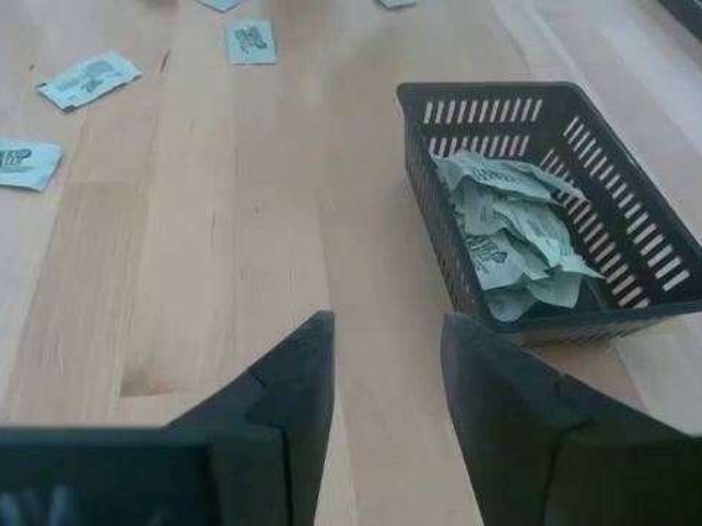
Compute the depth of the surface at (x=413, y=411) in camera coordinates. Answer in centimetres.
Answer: 21cm
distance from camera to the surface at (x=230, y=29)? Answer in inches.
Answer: 15in
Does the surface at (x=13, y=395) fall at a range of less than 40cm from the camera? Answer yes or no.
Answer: yes
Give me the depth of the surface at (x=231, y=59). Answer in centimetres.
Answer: 35cm
